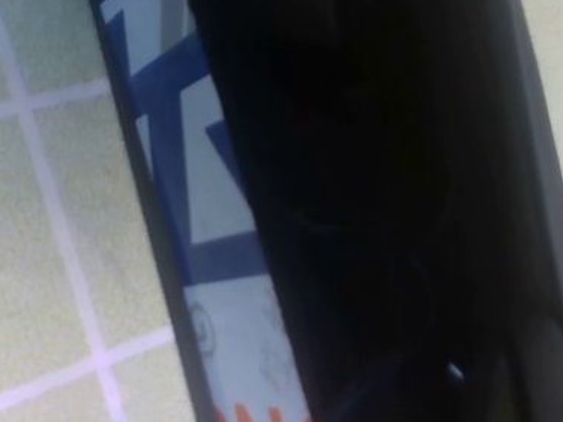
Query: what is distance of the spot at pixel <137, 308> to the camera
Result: Roughly 16.6 cm.
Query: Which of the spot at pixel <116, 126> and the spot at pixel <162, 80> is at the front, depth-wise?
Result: The spot at pixel <162, 80>.
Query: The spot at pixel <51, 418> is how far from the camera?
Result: Roughly 15.6 cm.
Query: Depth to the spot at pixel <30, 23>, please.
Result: Roughly 16.4 cm.
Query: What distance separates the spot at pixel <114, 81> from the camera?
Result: Roughly 16.9 cm.
